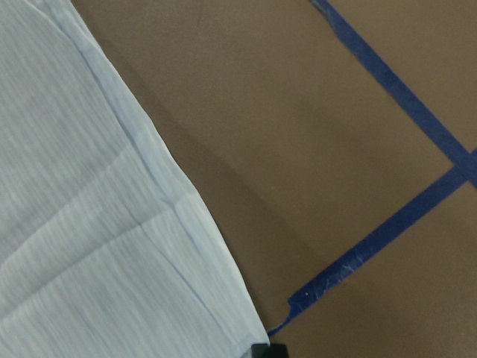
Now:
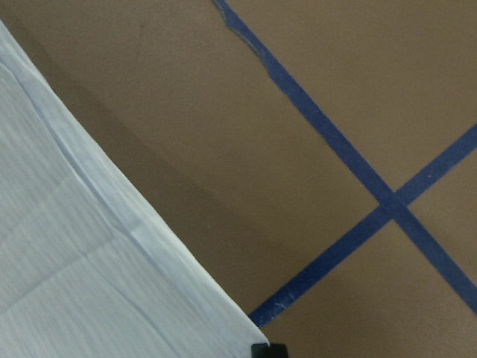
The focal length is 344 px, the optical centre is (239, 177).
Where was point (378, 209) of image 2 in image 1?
[453, 171]
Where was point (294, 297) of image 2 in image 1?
[363, 260]
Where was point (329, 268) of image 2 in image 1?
[401, 231]
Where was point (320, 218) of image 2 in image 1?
[390, 180]
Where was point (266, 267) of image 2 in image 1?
[334, 230]
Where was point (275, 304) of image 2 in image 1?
[342, 267]
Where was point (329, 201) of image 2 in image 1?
[400, 163]
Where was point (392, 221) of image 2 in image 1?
[467, 182]
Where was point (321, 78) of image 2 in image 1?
[390, 36]
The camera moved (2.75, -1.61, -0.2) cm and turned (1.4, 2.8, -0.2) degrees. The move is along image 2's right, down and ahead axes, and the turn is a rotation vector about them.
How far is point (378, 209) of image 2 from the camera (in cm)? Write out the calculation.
In image 1: (453, 171)
Lens distortion: small
Without the rotation = (453, 171) rotated by (-1.4, -2.8, 0.2) degrees = (430, 180)
Parallax in x = 430 - 378 = 52 px
Pixels from centre = 430 - 239 = 191 px
Depth = (focal length * move right - pixels from centre * move ahead) / parallax = (344 * 2.75 - 191 * (-0.2)) / 52 = (946 - (-38.2)) / 52 = 984.2 / 52 = 18.9 cm
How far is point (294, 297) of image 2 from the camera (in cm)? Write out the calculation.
In image 1: (363, 260)
Lens distortion: small
Without the rotation = (363, 260) rotated by (-1.4, -2.8, 0.2) degrees = (345, 268)
Parallax in x = 345 - 294 = 51 px
Pixels from centre = 345 - 239 = 106 px
Depth = (focal length * move right - pixels from centre * move ahead) / parallax = (344 * 2.75 - 106 * (-0.2)) / 51 = (946 - (-21.2)) / 51 = 967.2 / 51 = 19.0 cm
